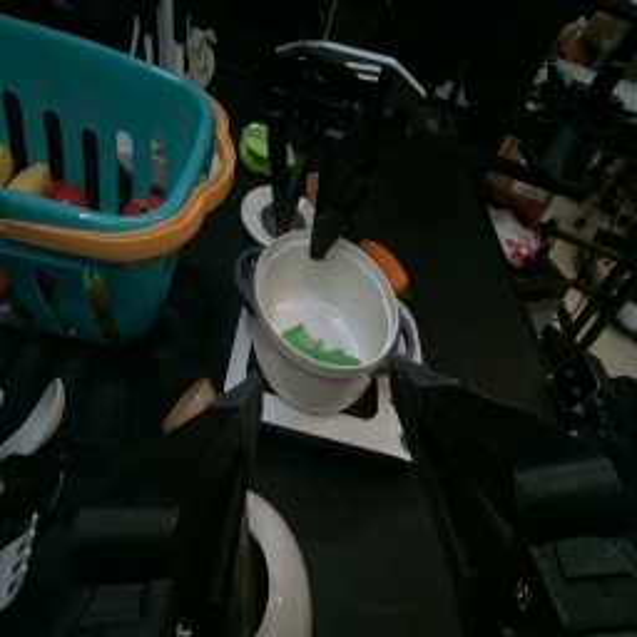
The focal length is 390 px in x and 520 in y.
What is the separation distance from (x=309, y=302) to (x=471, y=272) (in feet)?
0.997

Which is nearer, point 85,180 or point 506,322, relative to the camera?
point 85,180

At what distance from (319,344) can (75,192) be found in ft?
0.892

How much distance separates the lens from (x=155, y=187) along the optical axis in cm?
40.1

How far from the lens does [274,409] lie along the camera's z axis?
0.316m

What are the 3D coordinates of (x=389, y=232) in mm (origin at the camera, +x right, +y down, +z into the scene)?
(99, -95, 556)

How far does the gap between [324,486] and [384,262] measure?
0.218 m

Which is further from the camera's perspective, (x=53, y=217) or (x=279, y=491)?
(x=279, y=491)

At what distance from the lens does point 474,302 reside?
1.720 feet

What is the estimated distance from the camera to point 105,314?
0.299 m

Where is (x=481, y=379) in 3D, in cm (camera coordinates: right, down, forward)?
(18.7, 5.0, 45.0)

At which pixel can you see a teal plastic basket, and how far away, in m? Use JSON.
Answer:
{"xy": [88, 175], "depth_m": 0.398}

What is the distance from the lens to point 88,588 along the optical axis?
68 mm

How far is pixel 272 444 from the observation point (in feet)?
1.097

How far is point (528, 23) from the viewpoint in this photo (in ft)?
2.801

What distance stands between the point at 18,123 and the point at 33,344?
0.569 feet

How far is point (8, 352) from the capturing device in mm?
315

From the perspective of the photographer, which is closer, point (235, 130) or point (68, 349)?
point (68, 349)

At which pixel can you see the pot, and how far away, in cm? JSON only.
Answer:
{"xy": [324, 319], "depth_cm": 36.1}
